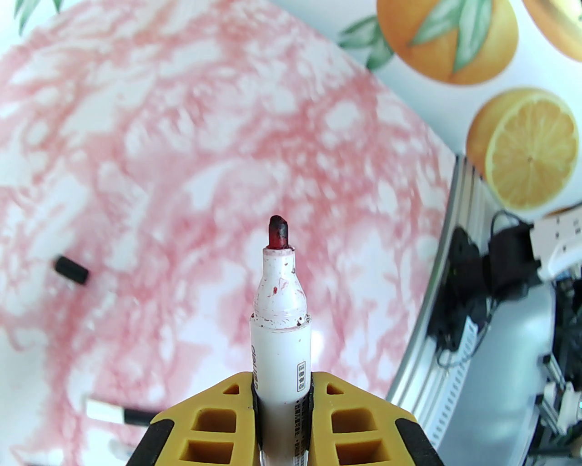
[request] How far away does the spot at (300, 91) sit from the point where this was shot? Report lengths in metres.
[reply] Around 0.389m.
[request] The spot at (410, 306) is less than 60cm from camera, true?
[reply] Yes
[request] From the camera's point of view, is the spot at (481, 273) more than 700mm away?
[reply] No
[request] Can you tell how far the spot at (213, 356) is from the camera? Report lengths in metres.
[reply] The spot at (213, 356) sits about 0.237m away.
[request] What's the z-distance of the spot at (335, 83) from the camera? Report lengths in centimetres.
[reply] Roughly 42.9cm.
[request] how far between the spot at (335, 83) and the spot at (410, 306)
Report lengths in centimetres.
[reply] Estimated: 33.9cm.
